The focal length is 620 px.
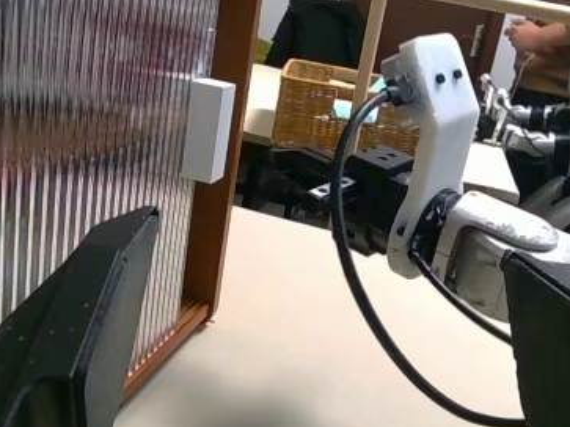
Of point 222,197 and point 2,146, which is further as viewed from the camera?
point 222,197

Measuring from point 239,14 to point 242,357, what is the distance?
0.776 feet

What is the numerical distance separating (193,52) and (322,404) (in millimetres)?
235

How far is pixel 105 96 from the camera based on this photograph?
270 millimetres

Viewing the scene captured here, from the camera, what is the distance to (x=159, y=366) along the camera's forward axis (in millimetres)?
416

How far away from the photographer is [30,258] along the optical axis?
248mm

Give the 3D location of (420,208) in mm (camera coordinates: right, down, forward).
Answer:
(70, -3, 322)

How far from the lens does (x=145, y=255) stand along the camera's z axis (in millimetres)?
103

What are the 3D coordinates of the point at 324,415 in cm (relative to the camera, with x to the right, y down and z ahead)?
(2.5, 12.8, 39.6)

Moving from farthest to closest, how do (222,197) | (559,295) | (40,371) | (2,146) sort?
(222,197)
(2,146)
(559,295)
(40,371)

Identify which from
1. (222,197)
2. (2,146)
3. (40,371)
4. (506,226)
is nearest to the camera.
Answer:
(40,371)

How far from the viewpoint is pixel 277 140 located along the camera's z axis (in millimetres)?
1163

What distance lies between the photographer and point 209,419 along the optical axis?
1.240 feet

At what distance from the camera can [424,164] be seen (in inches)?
12.32

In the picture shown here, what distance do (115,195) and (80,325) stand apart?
23.4cm

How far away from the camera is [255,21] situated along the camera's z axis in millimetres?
407

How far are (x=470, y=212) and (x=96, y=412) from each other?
10.59 inches

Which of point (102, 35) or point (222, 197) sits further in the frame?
point (222, 197)

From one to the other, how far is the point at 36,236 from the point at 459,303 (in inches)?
8.24

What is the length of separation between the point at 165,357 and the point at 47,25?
9.90 inches

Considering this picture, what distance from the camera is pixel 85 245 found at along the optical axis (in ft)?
0.290

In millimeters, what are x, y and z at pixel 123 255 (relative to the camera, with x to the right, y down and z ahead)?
(-23, 6, 88)

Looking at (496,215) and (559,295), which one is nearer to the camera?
(559,295)
